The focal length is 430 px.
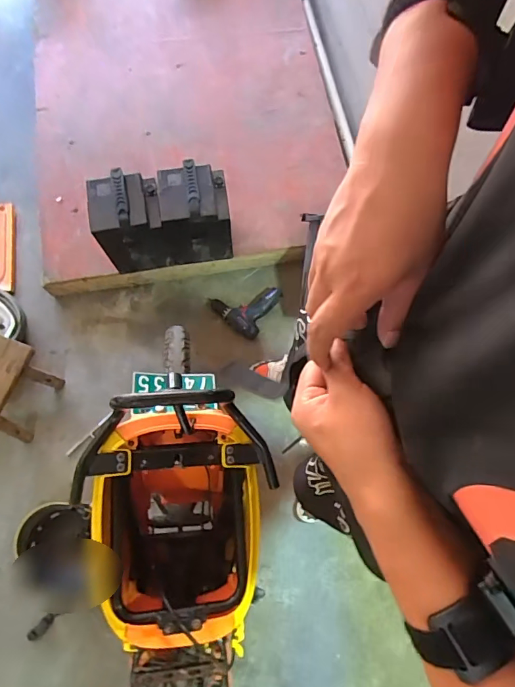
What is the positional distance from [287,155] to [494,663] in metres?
1.516

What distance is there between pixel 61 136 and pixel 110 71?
0.388 m

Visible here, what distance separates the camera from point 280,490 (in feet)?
4.046

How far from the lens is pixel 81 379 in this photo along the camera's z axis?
135.0cm

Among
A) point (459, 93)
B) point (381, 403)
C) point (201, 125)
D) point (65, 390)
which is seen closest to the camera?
point (459, 93)

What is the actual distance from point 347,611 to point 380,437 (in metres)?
1.148

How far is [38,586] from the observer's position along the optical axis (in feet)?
3.482

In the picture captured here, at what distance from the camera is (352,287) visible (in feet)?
0.892

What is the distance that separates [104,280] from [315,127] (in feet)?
3.007

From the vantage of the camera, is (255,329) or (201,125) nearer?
(255,329)

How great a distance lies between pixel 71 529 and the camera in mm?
1204

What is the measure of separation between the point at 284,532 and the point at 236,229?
3.046ft

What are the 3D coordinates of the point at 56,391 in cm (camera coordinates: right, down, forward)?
(-62.9, 15.1, 134.7)

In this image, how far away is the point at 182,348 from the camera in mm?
1038

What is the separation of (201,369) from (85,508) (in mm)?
520

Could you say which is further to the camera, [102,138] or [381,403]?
[102,138]

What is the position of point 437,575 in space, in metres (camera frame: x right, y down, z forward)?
(0.110, 0.142, 0.264)

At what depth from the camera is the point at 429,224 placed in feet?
0.836

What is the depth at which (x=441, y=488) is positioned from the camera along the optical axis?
24.6cm

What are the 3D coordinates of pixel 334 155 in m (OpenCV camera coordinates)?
(0.268, -0.651, 1.493)

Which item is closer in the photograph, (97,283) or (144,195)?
(144,195)

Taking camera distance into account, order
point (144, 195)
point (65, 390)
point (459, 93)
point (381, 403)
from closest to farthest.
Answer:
1. point (459, 93)
2. point (381, 403)
3. point (144, 195)
4. point (65, 390)

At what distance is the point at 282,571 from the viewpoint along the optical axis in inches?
47.62
